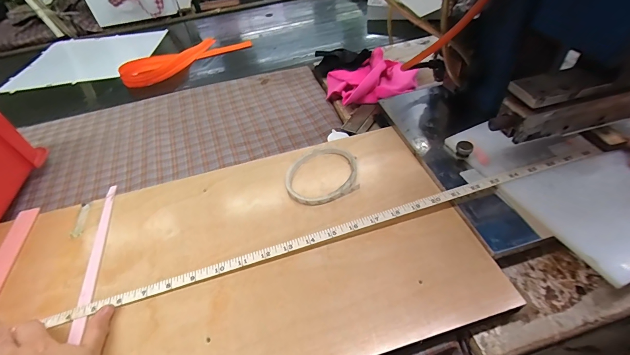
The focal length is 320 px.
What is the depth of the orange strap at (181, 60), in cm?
84.0
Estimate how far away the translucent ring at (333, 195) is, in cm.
42.4
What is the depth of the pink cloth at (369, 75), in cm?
57.4
